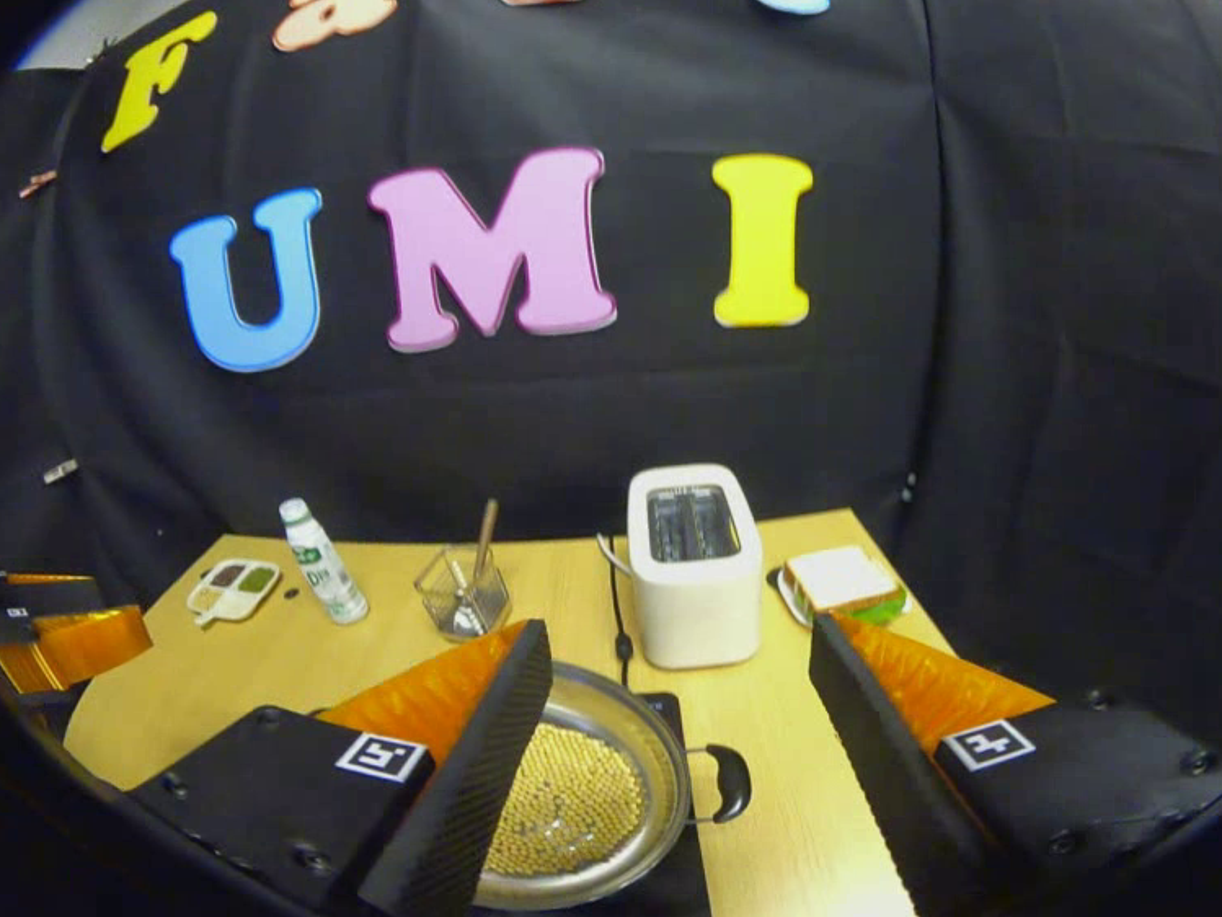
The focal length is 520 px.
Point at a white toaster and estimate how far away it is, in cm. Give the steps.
Position in the image: (695, 565)
Opposite edges: (628, 572), (762, 561)
Size in the image = sqrt((762 - 628)^2 + (572 - 561)^2) = 134 px
True size: about 12.4 cm
Depth = focal length * true size / size in the image = 520 * 12.4 / 134 = 48.1 cm
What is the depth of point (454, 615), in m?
0.542
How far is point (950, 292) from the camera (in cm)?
87.4
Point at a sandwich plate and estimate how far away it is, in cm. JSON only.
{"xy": [842, 584], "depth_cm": 55.4}
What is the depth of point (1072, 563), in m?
0.678
